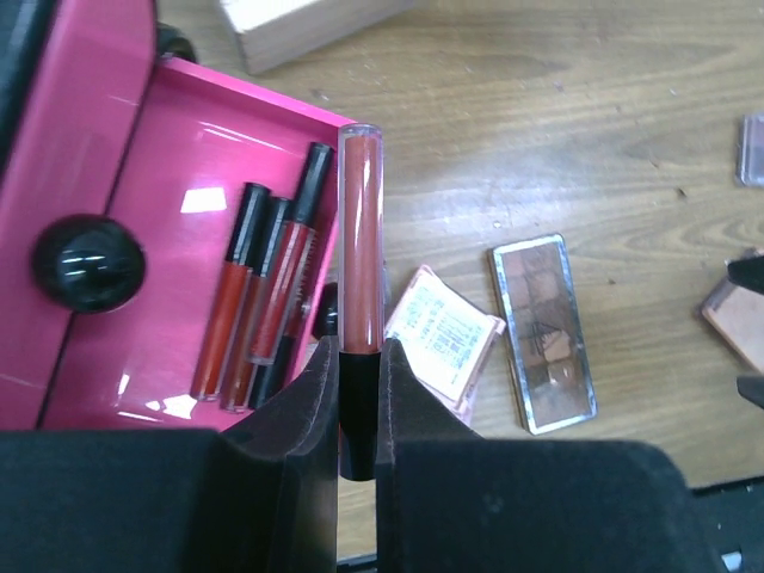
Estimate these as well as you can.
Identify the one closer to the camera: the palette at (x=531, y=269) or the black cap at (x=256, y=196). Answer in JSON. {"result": "black cap"}
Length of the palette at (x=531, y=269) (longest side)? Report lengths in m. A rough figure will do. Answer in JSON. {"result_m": 0.13}
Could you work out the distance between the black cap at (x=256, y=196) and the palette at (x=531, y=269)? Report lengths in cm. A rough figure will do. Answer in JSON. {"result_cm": 19}
